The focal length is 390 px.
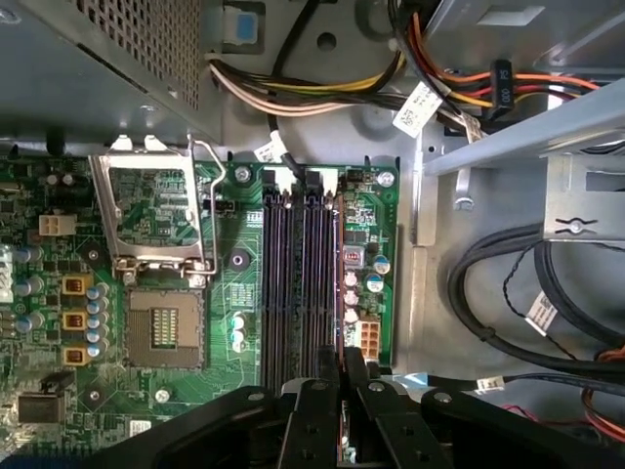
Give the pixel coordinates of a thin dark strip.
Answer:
(339, 283)

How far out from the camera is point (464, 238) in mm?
210

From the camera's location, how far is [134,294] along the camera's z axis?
195mm

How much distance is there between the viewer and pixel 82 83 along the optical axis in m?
0.10

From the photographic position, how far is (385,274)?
0.19 meters

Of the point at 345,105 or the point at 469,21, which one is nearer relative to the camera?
the point at 469,21

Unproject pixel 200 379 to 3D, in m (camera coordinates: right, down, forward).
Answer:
(-0.059, 0.074, 0.201)

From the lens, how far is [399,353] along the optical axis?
0.21 meters

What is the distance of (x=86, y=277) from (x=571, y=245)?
25.4 centimetres

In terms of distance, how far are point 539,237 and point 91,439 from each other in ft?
0.83

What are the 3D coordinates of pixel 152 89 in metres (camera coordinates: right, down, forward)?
(-0.048, -0.045, 0.115)

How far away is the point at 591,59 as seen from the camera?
0.550 ft

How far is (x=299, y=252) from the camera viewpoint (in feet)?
0.63

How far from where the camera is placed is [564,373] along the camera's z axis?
0.641ft

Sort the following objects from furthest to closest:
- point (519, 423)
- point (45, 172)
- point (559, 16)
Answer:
point (45, 172)
point (559, 16)
point (519, 423)

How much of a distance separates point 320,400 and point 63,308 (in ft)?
0.53

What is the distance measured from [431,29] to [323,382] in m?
0.13

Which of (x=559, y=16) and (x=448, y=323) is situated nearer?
(x=559, y=16)
